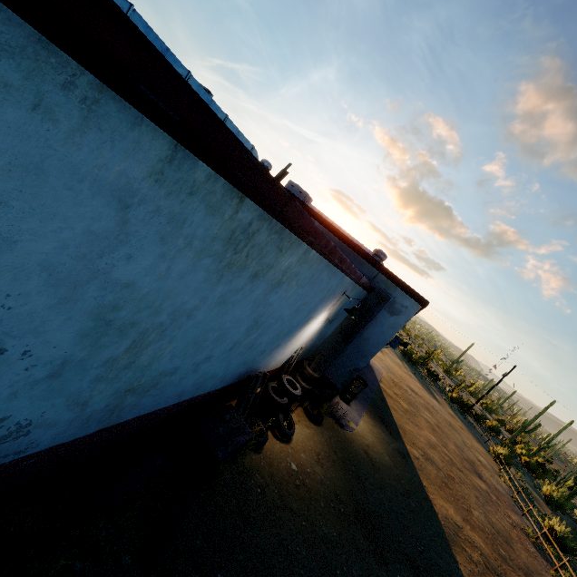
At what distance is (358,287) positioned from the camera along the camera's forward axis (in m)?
8.37

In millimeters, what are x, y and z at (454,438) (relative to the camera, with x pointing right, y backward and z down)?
(12269, -21535, 11110)

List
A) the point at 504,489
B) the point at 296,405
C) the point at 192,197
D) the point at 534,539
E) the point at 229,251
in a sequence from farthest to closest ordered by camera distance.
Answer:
the point at 504,489 → the point at 534,539 → the point at 296,405 → the point at 229,251 → the point at 192,197

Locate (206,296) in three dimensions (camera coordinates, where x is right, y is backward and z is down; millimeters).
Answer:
(-861, -3047, 80)

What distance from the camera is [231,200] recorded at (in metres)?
2.34

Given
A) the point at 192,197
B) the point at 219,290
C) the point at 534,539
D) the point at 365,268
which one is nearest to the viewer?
the point at 192,197

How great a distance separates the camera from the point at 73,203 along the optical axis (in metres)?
1.53

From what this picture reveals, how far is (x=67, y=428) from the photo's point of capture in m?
2.92

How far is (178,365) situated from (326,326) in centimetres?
586

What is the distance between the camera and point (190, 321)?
125 inches

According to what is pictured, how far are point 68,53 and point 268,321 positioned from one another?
413cm

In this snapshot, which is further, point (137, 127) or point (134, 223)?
point (134, 223)

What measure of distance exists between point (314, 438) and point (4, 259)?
814 cm

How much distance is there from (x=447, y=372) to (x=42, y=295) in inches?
3448

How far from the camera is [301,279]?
470 centimetres

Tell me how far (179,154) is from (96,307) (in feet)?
4.10

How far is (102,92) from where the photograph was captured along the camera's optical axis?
1.30 meters

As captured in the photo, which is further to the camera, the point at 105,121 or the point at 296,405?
the point at 296,405

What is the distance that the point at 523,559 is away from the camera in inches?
478

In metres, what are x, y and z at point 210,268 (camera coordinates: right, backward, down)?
(-0.75, -2.77, -0.19)

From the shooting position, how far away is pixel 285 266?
391cm

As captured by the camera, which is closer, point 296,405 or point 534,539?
point 296,405

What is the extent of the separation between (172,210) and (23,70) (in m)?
0.98
